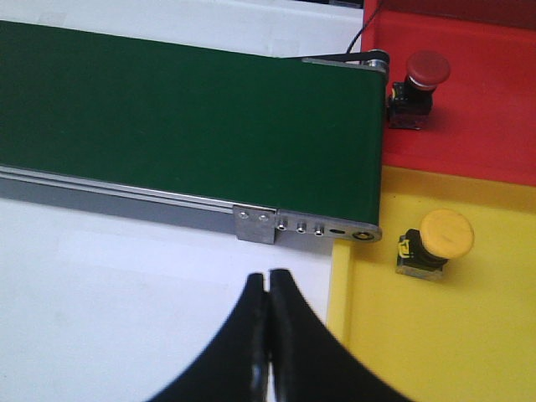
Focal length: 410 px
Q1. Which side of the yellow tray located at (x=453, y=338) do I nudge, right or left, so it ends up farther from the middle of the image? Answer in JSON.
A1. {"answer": "left"}

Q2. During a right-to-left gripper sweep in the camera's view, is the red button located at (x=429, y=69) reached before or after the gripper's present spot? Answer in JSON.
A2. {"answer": "before"}

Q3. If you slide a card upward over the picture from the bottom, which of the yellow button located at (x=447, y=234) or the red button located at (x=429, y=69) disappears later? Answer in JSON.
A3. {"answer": "the red button"}

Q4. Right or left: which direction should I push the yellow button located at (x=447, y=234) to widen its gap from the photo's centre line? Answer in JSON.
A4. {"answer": "right"}

